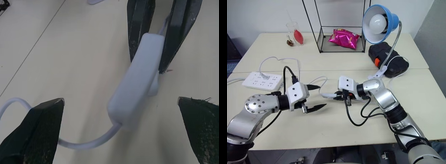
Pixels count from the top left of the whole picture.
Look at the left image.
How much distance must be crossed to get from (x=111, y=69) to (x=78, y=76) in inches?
1.92

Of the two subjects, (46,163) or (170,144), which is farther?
(170,144)

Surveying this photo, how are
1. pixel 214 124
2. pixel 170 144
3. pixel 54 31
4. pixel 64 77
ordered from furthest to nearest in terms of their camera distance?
pixel 54 31 > pixel 64 77 > pixel 170 144 > pixel 214 124

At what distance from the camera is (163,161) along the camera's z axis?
14.6cm

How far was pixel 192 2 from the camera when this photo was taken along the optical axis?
3.99 inches

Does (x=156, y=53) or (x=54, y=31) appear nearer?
(x=156, y=53)

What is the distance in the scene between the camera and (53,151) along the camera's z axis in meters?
0.08

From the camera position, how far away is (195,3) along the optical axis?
0.331 feet

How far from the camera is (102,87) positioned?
0.679ft

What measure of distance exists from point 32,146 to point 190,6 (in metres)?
0.11

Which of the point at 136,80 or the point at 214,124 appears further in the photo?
the point at 136,80

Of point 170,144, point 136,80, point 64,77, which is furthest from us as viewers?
point 64,77

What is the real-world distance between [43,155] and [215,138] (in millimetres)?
73

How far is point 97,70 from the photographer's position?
222 mm

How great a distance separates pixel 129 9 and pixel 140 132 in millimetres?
115

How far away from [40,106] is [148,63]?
0.06 meters

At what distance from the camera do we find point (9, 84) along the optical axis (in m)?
0.27

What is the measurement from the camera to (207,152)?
72 mm

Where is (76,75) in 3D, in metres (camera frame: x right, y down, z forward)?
(-0.045, -0.009, 0.229)

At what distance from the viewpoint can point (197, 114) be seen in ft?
0.27

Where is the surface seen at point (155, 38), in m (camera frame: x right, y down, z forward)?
(0.028, -0.027, 0.103)

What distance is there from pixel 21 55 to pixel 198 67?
0.928 ft

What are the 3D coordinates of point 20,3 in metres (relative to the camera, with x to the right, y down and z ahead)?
(-0.218, -0.193, 0.405)
